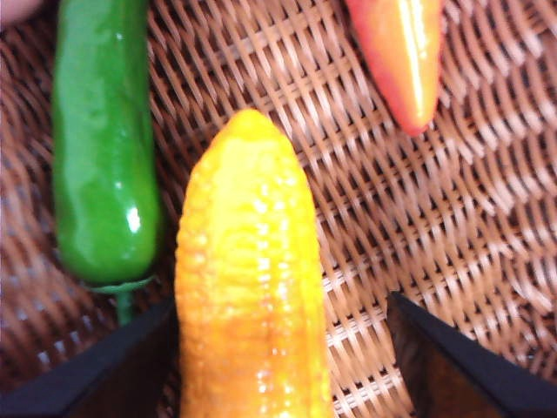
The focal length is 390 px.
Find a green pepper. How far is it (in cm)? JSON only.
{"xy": [100, 148], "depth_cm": 11.3}
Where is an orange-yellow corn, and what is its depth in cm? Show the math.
Position in the image: (252, 287)
Edges: (175, 269), (319, 261)
Size in the image = √((319 - 175)² + (269 - 261)²) = 144 px
Real size ≈ 3.8 cm
Depth = focal length · real size / size in the image = 390 · 3.8 / 144 = 10.3 cm
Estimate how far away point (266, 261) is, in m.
0.096
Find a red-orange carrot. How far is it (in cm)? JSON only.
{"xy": [402, 52], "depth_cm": 12.4}
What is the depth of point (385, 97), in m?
0.137
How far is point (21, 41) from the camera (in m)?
0.135
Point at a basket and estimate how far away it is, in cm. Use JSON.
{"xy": [392, 218], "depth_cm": 14.6}
